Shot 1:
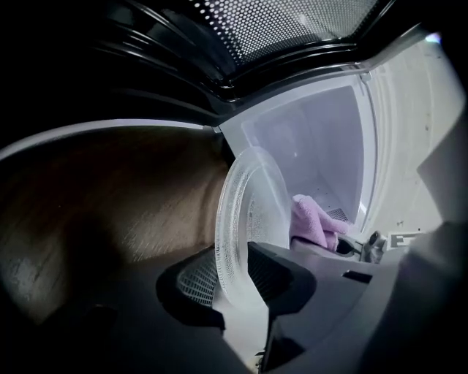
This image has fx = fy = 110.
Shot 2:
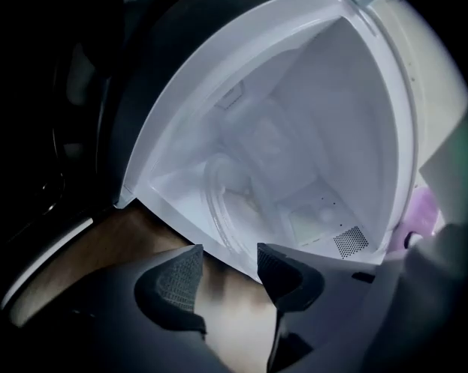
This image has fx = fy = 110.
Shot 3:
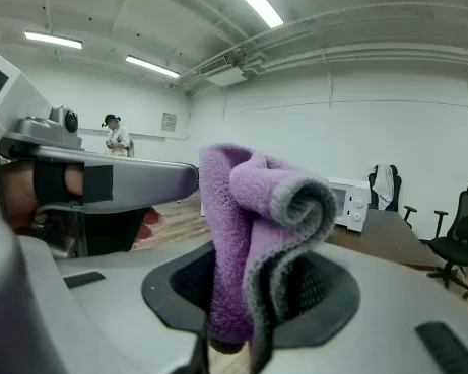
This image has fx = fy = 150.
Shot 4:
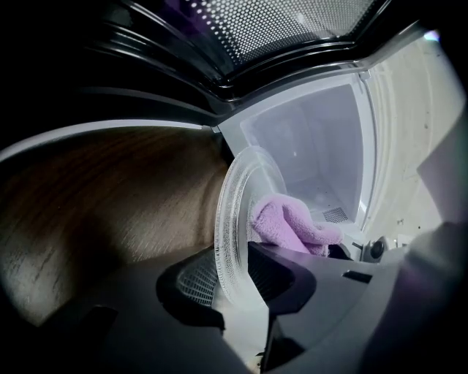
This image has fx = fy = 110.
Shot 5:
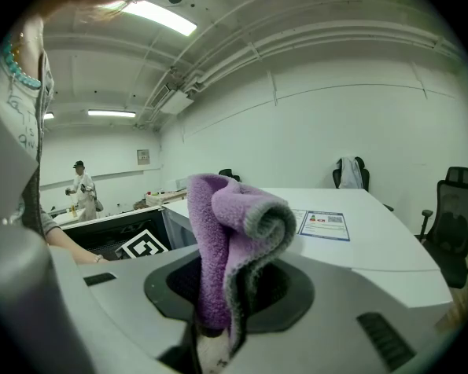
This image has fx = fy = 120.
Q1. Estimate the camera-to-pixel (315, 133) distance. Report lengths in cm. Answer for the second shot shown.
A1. Looks like 21.3cm.

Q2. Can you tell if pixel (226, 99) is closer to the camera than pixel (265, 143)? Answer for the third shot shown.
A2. no

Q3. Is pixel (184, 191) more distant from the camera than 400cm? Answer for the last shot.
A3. no

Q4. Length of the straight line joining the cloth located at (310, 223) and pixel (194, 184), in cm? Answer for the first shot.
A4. Just about 14.4cm.

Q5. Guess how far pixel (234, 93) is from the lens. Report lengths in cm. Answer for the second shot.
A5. 15.4cm or so.

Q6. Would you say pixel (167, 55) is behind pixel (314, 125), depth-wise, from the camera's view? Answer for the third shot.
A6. yes

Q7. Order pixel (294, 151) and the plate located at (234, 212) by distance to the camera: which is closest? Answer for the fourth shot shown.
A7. The plate located at (234, 212) is in front.

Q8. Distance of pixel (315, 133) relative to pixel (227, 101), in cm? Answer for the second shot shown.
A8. About 20.2cm, straight-line.

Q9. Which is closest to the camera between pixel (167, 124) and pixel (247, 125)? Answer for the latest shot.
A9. Pixel (247, 125) is nearer the lens.

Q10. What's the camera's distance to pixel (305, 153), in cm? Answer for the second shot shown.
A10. Somewhere near 28.1cm.

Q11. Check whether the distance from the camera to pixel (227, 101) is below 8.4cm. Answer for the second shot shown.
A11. no

